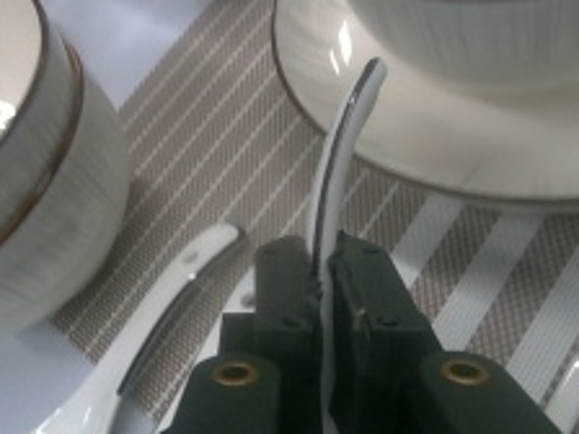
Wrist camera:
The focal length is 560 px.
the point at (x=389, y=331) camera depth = 0.08 meters
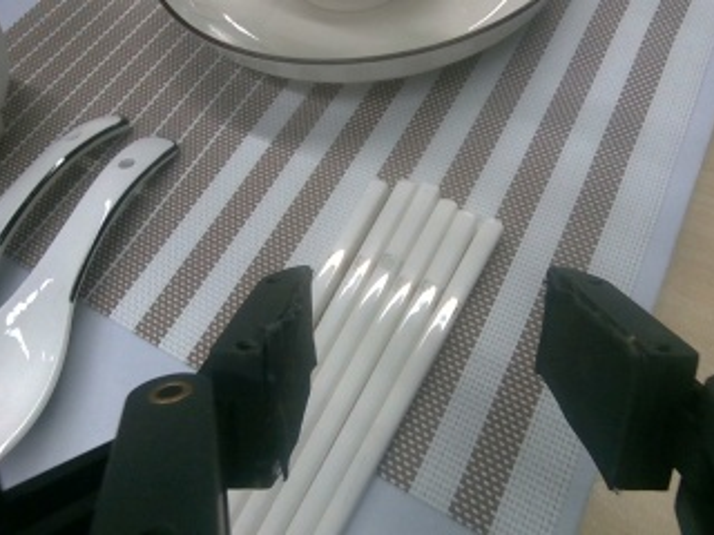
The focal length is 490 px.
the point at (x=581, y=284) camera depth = 0.09 meters
